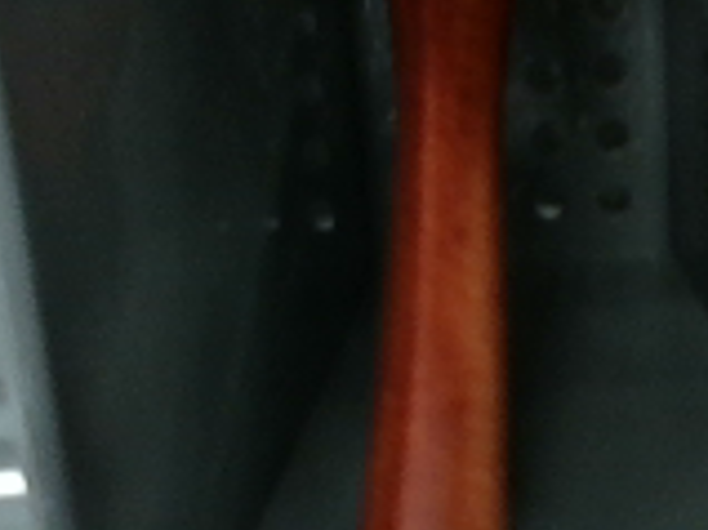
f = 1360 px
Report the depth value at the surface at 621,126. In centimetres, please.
Along the camera's viewing axis, the surface at 621,126 is 16.5 cm out.
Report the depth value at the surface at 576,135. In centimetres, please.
Along the camera's viewing axis, the surface at 576,135 is 16.5 cm out.
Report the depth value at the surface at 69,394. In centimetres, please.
Along the camera's viewing axis, the surface at 69,394 is 7.2 cm out.
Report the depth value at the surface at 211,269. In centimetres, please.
Along the camera's viewing axis, the surface at 211,269 is 9.9 cm out.
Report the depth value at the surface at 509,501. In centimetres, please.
Along the camera's viewing axis, the surface at 509,501 is 10.9 cm out.
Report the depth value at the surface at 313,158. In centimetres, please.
Along the camera's viewing axis, the surface at 313,158 is 13.6 cm out.
